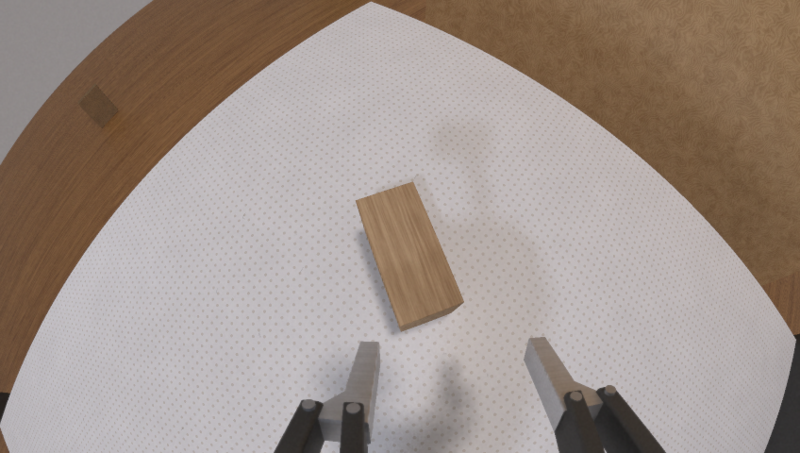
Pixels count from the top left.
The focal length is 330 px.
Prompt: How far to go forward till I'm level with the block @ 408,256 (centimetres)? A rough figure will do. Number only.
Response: 11

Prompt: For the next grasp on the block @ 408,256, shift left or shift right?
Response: left

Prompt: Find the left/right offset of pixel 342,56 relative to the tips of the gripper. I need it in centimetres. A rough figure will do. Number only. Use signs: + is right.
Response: -12

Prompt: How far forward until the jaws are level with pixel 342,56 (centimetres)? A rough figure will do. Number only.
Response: 37

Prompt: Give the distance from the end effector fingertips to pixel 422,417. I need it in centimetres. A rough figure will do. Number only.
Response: 17

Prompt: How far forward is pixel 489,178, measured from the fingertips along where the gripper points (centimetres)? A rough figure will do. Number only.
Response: 24

